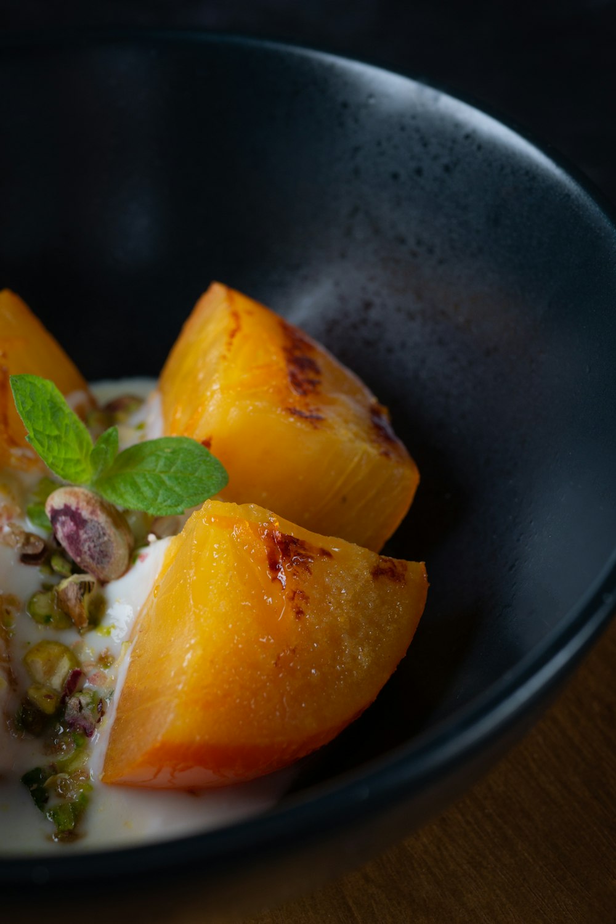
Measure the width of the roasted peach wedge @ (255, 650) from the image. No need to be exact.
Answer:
36 mm.
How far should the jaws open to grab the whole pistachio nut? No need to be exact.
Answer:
11 mm.
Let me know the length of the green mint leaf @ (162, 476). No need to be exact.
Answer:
21 mm.
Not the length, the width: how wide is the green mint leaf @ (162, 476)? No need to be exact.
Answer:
12 mm.
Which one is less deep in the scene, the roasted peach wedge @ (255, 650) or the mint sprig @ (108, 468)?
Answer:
The roasted peach wedge.
